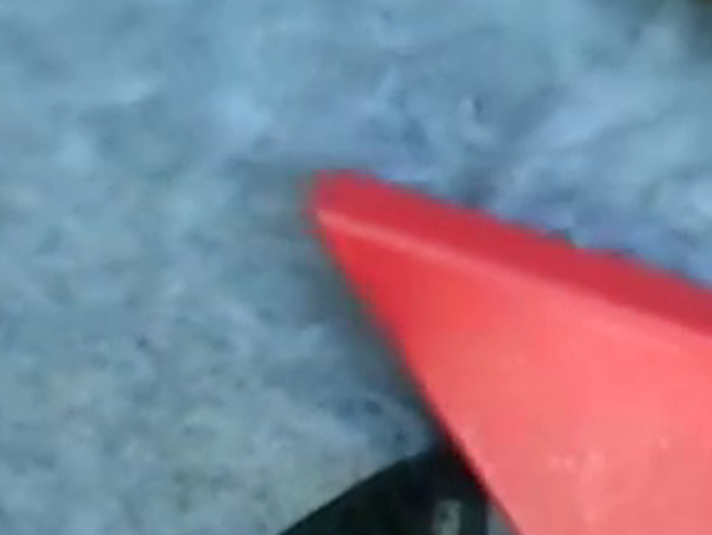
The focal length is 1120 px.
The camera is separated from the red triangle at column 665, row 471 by 9.8 cm.
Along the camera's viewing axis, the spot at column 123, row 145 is 10.1 cm out.
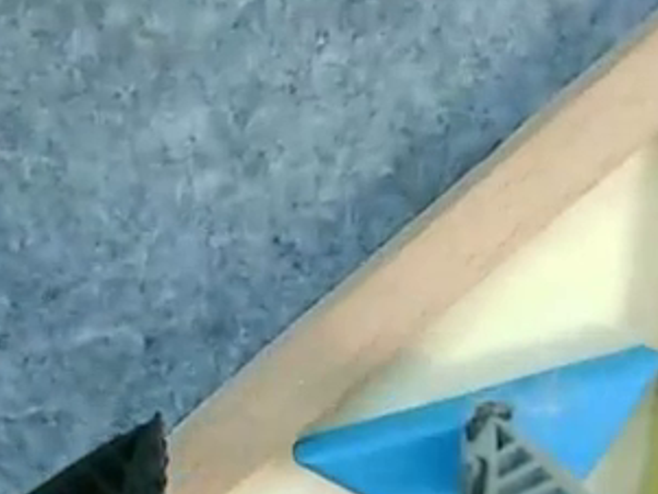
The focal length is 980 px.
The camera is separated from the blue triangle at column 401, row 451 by 12.6 cm.
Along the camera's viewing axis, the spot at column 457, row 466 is 12.4 cm out.
